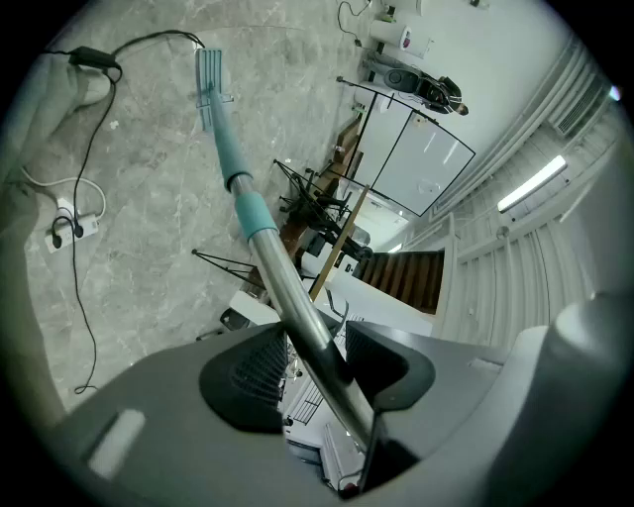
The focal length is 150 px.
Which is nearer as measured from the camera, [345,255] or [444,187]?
[444,187]

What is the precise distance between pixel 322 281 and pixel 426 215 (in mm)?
3958

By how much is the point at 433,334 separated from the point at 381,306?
3.460 ft

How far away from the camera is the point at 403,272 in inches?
124.06

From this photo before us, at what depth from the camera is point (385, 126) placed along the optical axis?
7.314 feet

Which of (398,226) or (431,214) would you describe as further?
(398,226)

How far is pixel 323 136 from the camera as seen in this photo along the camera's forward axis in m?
1.558

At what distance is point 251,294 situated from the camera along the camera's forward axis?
5.371ft

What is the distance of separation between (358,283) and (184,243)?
193.2 centimetres

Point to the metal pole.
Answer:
[288,288]

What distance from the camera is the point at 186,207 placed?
57.6 cm

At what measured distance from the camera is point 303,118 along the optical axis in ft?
3.342

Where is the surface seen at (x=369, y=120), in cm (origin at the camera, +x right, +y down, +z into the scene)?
(103.0, -258.4, 227.3)

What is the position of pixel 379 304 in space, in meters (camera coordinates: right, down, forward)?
(0.904, 0.749, 1.969)

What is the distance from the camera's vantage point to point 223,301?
4.356ft

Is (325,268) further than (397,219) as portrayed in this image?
No

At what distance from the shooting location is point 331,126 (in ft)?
5.178

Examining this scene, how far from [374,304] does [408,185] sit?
174.3 cm

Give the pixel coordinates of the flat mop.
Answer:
[239, 179]
